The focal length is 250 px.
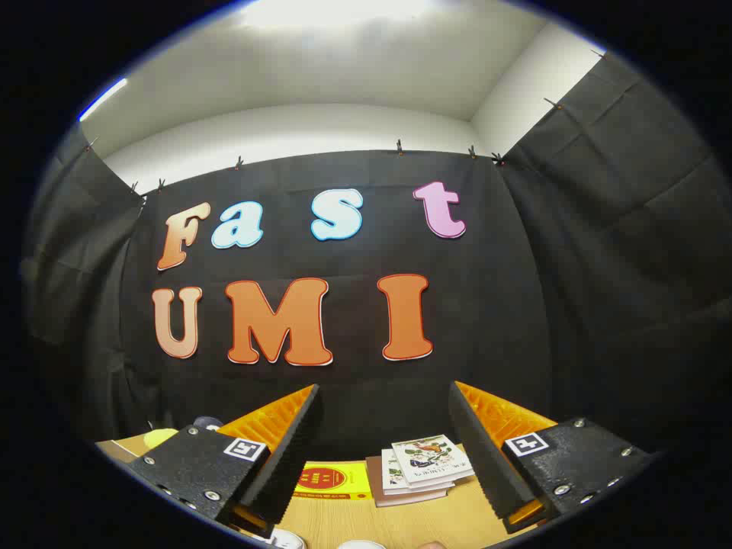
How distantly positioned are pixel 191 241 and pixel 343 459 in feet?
3.797

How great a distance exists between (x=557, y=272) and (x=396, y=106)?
225.8 cm

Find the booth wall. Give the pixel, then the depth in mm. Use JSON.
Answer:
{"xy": [360, 396], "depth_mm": 685}

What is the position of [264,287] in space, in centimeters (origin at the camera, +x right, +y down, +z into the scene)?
(-35.5, 5.1, 82.7)

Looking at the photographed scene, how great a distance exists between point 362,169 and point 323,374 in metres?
0.953

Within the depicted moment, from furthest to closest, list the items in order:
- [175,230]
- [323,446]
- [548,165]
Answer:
1. [175,230]
2. [548,165]
3. [323,446]

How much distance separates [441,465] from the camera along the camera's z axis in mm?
350

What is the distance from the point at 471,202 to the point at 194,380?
1396 mm

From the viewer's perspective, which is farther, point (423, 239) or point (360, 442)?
point (423, 239)

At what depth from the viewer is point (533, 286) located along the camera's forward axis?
31.79 inches

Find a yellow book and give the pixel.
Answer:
(333, 480)

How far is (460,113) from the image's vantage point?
1.905 meters

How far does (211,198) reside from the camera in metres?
1.006

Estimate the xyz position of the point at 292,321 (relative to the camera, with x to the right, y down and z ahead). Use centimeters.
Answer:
(-24.2, 17.3, 78.0)

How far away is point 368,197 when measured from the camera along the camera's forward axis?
967 mm

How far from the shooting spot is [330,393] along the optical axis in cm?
69.2

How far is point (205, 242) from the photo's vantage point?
2.992 ft

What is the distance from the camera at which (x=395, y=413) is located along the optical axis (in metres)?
0.660

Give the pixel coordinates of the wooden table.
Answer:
(413,522)

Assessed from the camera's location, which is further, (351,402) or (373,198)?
(373,198)
